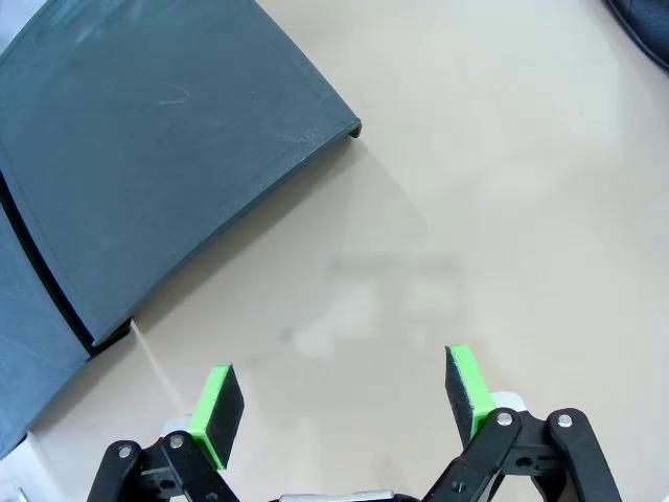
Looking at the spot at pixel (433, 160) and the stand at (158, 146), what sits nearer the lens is the stand at (158, 146).
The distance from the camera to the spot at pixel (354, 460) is 0.24 meters.
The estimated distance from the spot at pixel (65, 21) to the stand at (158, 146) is 0.14 meters.
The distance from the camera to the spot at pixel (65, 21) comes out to 0.18 meters.
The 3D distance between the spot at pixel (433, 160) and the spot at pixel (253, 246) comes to 0.14 meters.
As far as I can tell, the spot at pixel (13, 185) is 0.20 meters from the camera.
